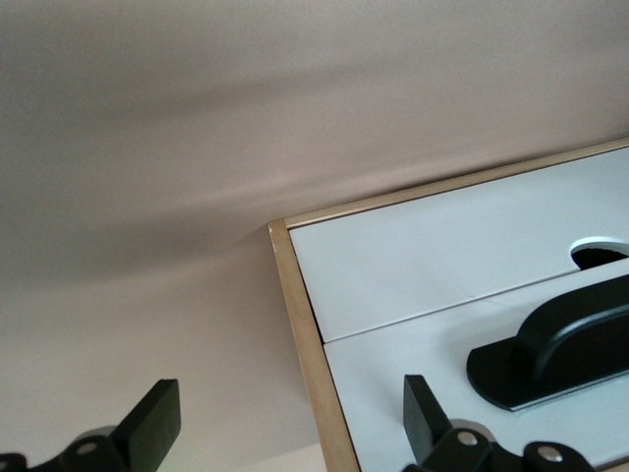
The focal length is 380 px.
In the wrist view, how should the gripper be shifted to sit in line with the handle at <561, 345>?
4.6 in to the right, 0.6 in up
